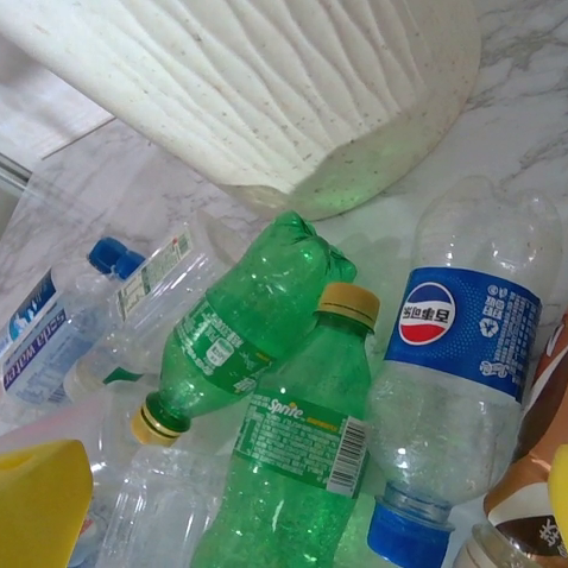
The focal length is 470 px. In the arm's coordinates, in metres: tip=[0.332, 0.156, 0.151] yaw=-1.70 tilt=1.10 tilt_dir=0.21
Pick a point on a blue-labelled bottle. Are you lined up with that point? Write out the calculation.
Blue-labelled bottle: pixel (448, 386)
Going straight down, the gripper lands at: (479, 517)
Gap right in the picture ≈ 0.003 m
Gap up in the picture ≈ 0.042 m
Picture right, in the arm's axes = (cos(yaw), sin(yaw)) = (cos(-1.70), sin(-1.70)) = (-0.129, -0.992)
Picture up, in the arm's axes = (-sin(yaw), cos(yaw)) = (0.992, -0.129)
Move = gap right * picture right + gap up * picture up = 0.003 * (-0.129, -0.992) + 0.042 * (0.992, -0.129) = (0.041, -0.008) m
Target = tip + move = (0.332, 0.156) + (0.041, -0.008) = (0.373, 0.148) m
Length of the move = sqrt(0.041^2 + (-0.008)^2) = 0.042 m
Lined up (within 0.02 m)? 0.042 >= 0.02, so no
